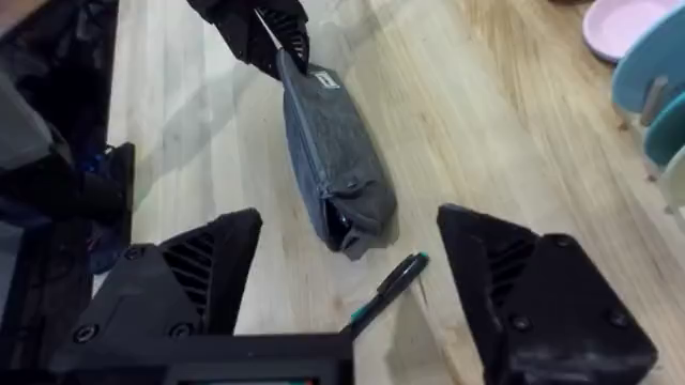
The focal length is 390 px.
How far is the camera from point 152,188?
569 millimetres

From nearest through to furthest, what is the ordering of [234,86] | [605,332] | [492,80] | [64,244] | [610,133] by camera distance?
[605,332], [610,133], [492,80], [234,86], [64,244]

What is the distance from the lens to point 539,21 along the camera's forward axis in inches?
15.45

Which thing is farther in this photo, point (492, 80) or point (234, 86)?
point (234, 86)

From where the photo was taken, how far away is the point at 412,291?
35.3 cm

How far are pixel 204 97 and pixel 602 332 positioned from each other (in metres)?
0.590

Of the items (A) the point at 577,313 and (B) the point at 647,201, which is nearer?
(A) the point at 577,313

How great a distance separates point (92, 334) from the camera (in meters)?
0.108

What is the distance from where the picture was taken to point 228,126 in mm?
545

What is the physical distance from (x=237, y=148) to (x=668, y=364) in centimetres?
47.6

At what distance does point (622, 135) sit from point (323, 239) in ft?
0.873

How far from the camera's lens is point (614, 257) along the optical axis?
0.969ft

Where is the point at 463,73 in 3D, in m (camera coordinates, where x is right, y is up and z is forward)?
(0.122, 0.119, 0.410)

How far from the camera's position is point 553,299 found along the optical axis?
0.115m

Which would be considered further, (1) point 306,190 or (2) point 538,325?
(1) point 306,190

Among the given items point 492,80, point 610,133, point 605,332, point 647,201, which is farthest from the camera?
point 492,80

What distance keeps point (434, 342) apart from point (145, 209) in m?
0.440

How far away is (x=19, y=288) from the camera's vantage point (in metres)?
2.164

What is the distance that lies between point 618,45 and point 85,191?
62.3 cm

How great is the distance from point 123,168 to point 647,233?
64.7cm

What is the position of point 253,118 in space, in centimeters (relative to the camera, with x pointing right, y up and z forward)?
(-12.6, 9.3, 52.9)

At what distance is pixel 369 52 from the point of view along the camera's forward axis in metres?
0.478

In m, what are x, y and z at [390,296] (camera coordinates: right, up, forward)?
(0.039, -0.100, 0.355)
